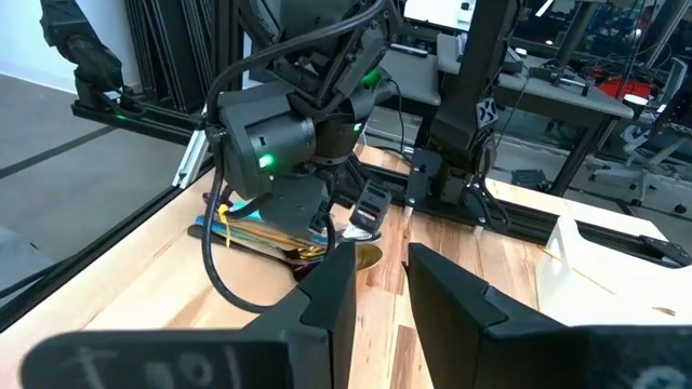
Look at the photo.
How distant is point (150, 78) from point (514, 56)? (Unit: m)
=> 2.577 meters
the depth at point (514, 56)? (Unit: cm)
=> 87.0 centimeters
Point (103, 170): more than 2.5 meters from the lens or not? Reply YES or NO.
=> NO
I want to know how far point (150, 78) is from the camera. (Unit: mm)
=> 2557 millimeters
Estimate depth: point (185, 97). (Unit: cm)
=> 256.4 centimeters
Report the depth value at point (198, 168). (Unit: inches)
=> 20.0 inches
